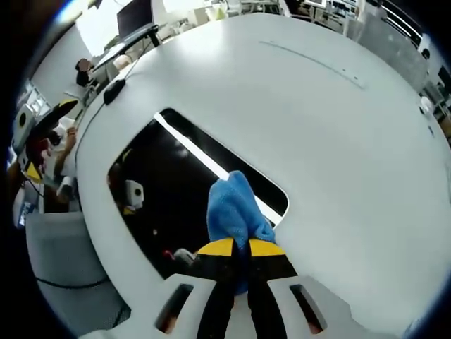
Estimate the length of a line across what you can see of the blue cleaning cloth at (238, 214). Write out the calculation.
Physical size ≈ 4.9 cm
Edge pixels: (208, 230), (257, 205)
Apparent size = √((257 - 208)² + (230 - 205)²) = 55 px
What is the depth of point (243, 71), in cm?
22.3
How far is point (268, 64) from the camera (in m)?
0.23
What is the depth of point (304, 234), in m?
0.13
